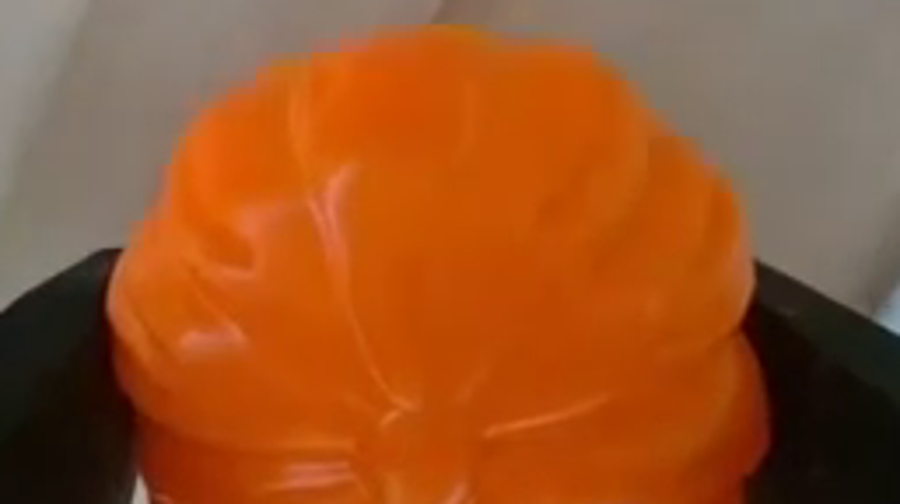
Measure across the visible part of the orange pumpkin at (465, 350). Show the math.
True span ~ 4.7 cm
Endpoints: (140, 427), (750, 284)
Span in the image = sqrt((750 - 140)**2 + (427 - 284)**2) = 627 px
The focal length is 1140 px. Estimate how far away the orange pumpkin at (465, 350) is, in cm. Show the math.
Depth = focal length * true span / span in the image = 1140 * 4.7 / 627 = 8.5 cm
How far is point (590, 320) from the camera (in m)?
0.079
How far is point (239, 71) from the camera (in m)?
0.119
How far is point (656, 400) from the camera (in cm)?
7.9
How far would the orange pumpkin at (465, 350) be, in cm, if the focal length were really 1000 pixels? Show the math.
Depth = focal length * true span / span in the image = 1000 * 4.7 / 627 = 7.5 cm
